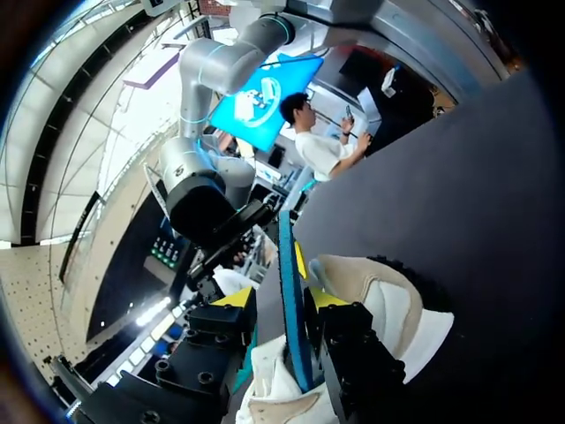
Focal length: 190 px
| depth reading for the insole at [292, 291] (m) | 0.08 |
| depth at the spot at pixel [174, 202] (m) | 0.17 |
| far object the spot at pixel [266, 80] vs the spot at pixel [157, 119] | spot at pixel [157, 119] |
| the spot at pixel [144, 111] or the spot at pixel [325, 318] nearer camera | spot at pixel [325, 318] |
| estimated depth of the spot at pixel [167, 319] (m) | 4.27 |
